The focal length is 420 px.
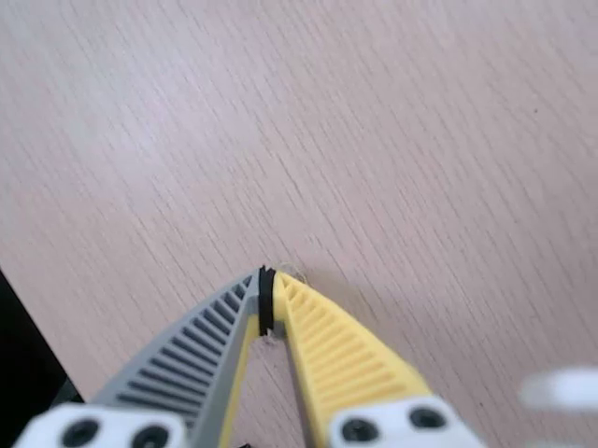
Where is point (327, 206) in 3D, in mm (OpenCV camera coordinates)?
(12, -4, 133)

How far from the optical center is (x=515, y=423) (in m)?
0.134

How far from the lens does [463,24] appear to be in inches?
4.77

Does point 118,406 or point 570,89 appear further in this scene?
point 570,89

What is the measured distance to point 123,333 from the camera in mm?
147

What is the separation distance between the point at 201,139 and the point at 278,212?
34 mm

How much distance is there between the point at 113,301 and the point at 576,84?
0.518ft

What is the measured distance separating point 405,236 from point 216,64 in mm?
79

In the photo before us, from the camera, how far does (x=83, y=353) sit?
0.150 metres

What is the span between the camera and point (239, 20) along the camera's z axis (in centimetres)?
12.8

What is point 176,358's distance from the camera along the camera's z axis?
0.299 ft

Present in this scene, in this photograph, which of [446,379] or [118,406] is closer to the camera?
[118,406]

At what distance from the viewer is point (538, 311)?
129 mm

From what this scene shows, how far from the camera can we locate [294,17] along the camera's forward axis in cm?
12.6

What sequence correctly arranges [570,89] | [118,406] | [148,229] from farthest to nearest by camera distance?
[148,229] > [570,89] > [118,406]

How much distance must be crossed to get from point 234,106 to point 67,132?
0.185ft

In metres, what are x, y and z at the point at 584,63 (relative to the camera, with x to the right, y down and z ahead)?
(0.083, -0.044, 0.119)

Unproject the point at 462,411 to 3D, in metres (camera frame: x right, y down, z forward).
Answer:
(0.055, 0.061, 0.135)

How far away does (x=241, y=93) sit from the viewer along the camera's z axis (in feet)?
0.431

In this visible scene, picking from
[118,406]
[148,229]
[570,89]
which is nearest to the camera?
[118,406]

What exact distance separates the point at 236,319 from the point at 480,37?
10.3 cm

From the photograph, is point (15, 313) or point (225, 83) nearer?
point (225, 83)

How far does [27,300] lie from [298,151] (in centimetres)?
10.8
